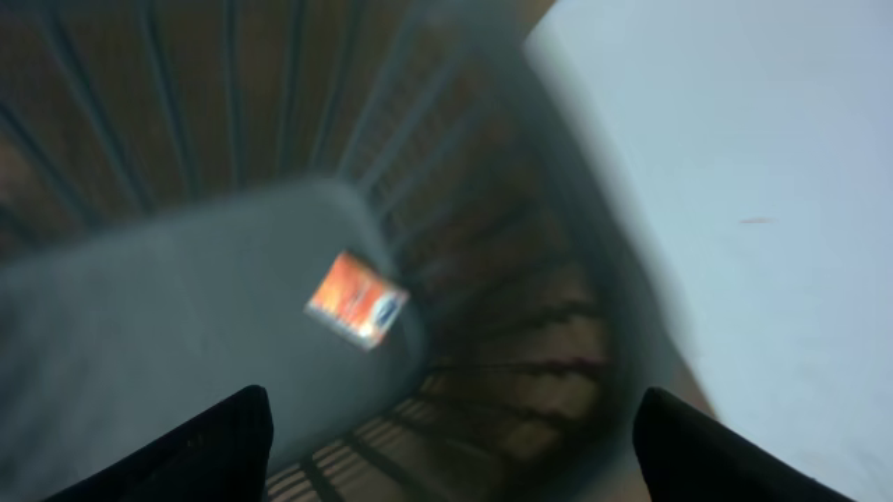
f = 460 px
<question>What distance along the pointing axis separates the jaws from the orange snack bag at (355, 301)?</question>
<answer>Approx. 27.2 cm.</answer>
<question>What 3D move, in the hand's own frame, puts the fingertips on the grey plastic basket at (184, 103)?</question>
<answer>The grey plastic basket is 16.0 cm to the left, 3.3 cm up and 21.2 cm forward.</answer>
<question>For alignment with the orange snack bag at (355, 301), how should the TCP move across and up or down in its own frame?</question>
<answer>The sideways and vertical offset from the gripper's axis to the orange snack bag at (355, 301) is 8.4 cm to the left and 14.6 cm down.</answer>
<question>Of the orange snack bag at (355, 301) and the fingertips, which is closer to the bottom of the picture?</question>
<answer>The fingertips are closer to the bottom edge than the orange snack bag at (355, 301).</answer>
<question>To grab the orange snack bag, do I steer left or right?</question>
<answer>My answer: left.</answer>
